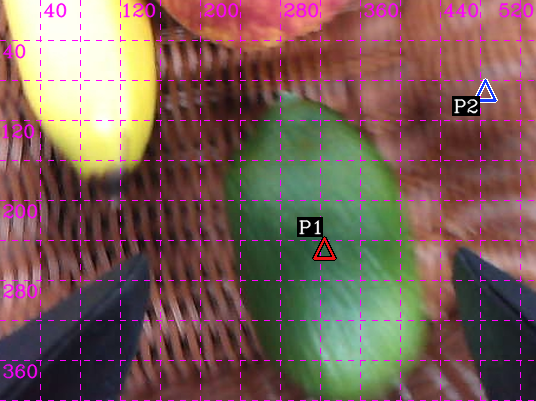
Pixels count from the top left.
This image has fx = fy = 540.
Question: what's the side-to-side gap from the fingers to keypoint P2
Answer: Right by 2.2 in

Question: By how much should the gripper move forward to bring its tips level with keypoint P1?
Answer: 0.5 in

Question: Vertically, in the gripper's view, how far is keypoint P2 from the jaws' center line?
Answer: Up by 1.0 in

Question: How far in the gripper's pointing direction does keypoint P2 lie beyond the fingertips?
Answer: 2.2 in

